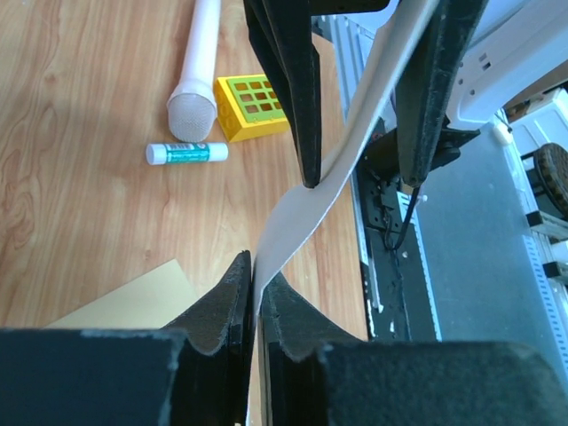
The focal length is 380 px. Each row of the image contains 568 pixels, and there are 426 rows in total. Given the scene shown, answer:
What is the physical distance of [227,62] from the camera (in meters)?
0.476

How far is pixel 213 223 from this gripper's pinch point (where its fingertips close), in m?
0.237

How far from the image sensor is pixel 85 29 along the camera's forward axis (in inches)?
14.62

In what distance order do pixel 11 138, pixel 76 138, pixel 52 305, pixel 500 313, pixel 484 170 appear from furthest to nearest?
1. pixel 484 170
2. pixel 500 313
3. pixel 76 138
4. pixel 11 138
5. pixel 52 305

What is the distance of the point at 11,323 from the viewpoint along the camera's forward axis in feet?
0.823

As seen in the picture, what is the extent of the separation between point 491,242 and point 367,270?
338 mm

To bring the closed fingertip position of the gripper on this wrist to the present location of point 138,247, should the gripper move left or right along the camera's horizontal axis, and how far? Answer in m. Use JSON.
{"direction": "left", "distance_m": 0.115}

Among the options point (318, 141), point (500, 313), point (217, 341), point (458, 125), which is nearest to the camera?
point (217, 341)

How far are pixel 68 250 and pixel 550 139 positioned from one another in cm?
344.3

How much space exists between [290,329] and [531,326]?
748 millimetres

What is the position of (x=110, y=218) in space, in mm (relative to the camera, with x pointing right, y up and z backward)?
(-149, -5, -318)

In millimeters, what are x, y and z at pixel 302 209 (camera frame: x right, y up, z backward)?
(6, 1, -140)

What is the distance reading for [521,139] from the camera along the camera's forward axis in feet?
10.015

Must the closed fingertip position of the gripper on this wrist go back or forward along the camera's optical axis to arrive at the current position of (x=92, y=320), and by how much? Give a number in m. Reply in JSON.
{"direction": "forward", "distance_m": 0.133}

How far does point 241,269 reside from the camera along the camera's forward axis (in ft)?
0.390

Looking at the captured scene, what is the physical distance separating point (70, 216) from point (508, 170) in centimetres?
88.5

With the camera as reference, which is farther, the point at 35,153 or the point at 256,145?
the point at 256,145

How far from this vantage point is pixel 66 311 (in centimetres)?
27.3

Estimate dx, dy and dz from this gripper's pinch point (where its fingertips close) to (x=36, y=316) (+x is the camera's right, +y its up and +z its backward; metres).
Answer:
(-0.166, -0.056, -0.113)

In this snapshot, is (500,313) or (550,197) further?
(550,197)

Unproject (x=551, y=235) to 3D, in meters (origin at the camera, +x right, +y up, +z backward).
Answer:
(0.577, -0.049, -0.865)

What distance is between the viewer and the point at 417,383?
0.107 feet

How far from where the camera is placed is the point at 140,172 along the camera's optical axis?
1.150 ft

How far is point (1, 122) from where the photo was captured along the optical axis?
0.294 metres

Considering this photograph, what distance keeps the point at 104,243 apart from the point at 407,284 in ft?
1.257

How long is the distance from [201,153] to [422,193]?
39.4 cm

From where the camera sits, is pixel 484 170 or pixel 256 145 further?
pixel 484 170
